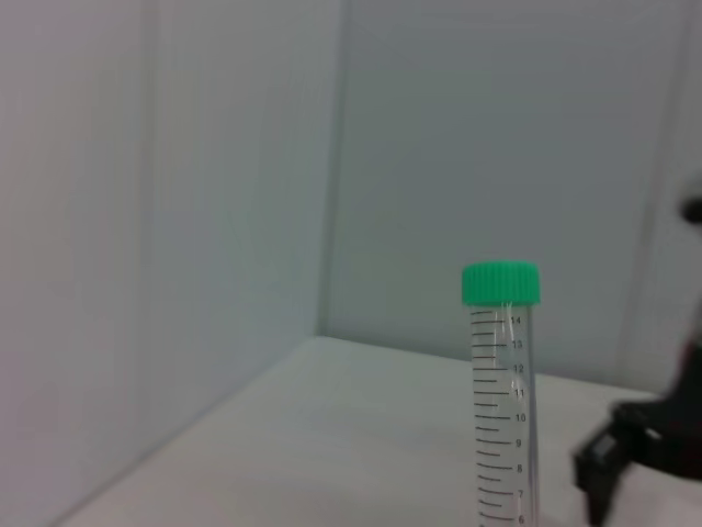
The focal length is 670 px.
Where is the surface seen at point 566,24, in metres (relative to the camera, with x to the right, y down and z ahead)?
(0.243, -0.264, 0.736)

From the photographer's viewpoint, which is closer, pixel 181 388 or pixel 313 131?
pixel 181 388

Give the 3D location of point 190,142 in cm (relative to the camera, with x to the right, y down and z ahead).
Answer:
(-12.5, -10.2, 54.8)

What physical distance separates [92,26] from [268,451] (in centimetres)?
37.0

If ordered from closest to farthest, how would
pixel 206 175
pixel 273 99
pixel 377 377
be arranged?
1. pixel 206 175
2. pixel 273 99
3. pixel 377 377

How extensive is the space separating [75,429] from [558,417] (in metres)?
0.470

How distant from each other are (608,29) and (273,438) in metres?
0.552

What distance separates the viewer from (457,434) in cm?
65.0

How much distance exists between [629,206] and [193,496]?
1.820 feet

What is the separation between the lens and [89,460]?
510 millimetres

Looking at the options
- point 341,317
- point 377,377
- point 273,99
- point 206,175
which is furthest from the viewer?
point 341,317

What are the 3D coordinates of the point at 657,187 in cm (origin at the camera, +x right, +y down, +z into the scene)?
(34.7, -8.7, 74.6)

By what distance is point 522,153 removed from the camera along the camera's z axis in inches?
30.60

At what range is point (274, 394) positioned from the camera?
27.83 inches

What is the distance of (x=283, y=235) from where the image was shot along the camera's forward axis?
2.517ft

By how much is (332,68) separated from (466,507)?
0.517 metres

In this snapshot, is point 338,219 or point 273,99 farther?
point 338,219

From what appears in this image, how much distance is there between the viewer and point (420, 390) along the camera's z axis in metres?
0.741

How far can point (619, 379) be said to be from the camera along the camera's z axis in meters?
0.810

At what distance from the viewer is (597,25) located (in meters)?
0.728

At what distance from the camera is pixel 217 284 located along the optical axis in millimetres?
643

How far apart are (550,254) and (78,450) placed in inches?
21.77
